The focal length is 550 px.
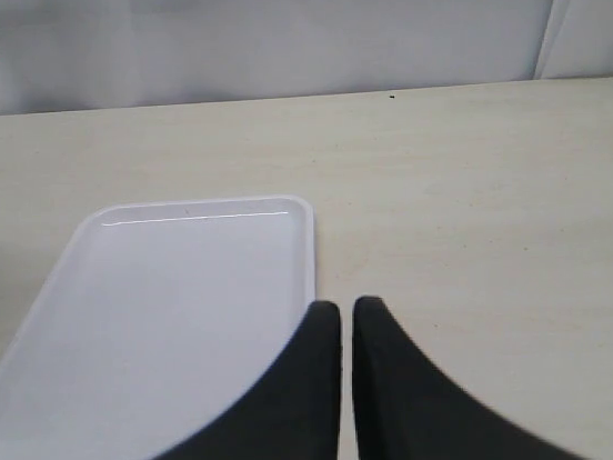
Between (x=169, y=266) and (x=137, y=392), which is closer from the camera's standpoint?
(x=137, y=392)

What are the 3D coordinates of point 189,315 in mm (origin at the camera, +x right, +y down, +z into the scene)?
(-81, 59, 387)

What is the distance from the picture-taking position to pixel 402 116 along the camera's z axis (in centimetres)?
62.2

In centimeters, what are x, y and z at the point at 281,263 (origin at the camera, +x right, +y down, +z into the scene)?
(-1.9, 2.6, 42.2)

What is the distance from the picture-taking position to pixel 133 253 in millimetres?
448

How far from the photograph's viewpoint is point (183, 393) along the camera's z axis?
0.334 m

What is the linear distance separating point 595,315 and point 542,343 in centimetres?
4.7

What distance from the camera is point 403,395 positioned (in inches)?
3.01

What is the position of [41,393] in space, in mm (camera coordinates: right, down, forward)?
(-160, 99, 343)

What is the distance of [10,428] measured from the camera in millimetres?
325

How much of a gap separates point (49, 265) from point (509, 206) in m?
0.379

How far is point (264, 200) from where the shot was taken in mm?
476

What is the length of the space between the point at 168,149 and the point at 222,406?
34.6 cm

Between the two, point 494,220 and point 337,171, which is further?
point 337,171

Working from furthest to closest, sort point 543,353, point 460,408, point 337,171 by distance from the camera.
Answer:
1. point 337,171
2. point 543,353
3. point 460,408

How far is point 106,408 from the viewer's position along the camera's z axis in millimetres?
330

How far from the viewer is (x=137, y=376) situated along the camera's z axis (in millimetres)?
348

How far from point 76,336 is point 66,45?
1.390ft

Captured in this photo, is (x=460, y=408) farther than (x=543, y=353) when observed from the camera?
No

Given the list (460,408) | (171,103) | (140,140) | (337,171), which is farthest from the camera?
(171,103)

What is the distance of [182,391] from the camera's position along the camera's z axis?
1.100 feet

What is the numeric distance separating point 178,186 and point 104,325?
0.181 m

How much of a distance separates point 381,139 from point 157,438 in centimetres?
37.6
